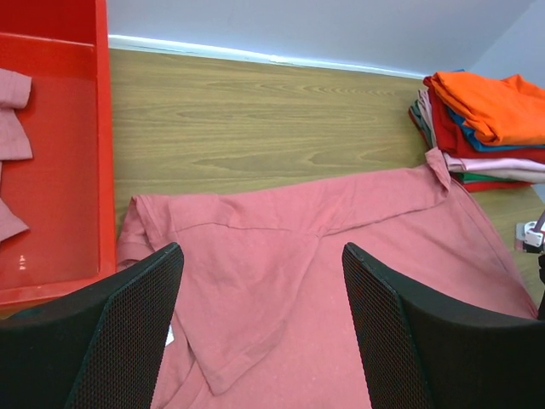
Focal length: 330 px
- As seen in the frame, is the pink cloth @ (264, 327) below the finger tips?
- Yes.
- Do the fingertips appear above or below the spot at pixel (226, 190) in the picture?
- Below.
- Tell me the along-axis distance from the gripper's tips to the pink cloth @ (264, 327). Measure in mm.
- Approximately 58 mm.
